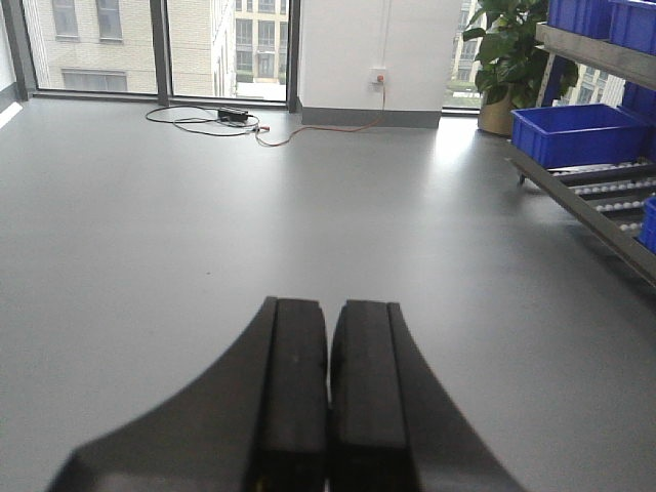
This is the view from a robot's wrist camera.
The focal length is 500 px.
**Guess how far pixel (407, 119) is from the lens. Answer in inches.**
130.1 in.

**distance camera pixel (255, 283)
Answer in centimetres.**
168.8 cm.

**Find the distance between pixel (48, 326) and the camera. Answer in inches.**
56.9 in.

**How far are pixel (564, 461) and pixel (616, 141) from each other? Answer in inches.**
62.1 in.

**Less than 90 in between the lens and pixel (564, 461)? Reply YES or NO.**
YES.

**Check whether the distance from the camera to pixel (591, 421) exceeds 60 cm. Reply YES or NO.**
YES.

